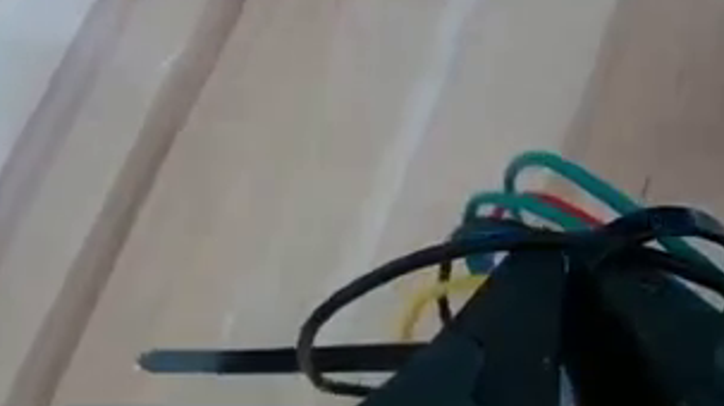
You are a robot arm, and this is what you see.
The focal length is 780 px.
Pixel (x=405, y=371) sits 68 mm from the camera.
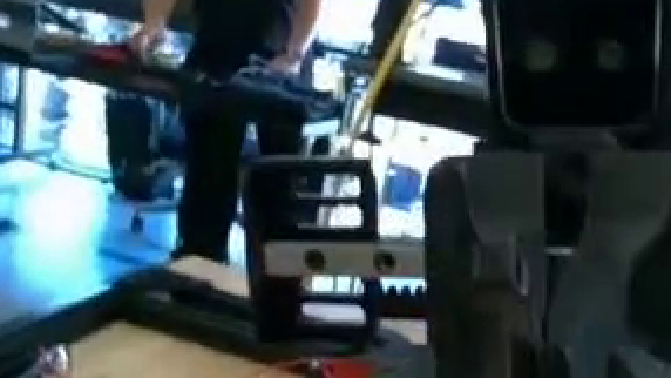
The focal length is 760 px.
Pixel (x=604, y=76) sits 201 mm from the camera.
